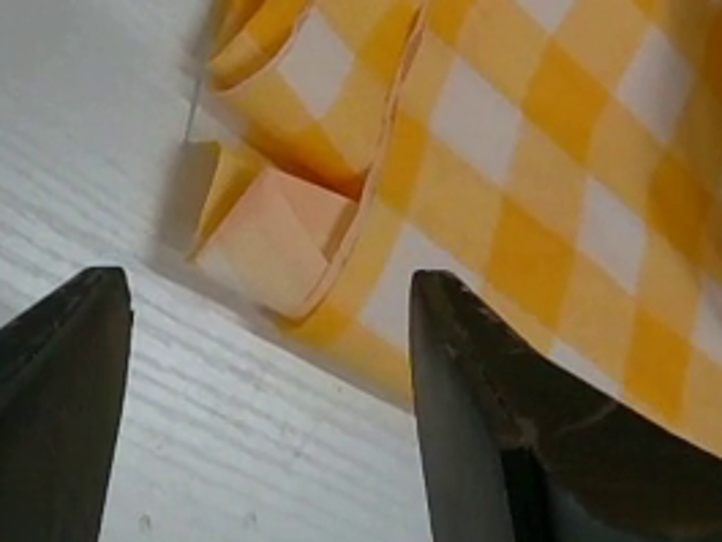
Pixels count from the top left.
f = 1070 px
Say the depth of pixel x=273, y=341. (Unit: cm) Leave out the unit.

23.0

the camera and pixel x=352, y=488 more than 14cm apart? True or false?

true

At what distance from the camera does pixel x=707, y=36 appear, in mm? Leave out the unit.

311

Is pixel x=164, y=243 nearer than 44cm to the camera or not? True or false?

true

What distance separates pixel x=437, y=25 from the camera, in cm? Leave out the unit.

25.1

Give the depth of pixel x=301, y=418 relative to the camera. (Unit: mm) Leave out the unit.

233

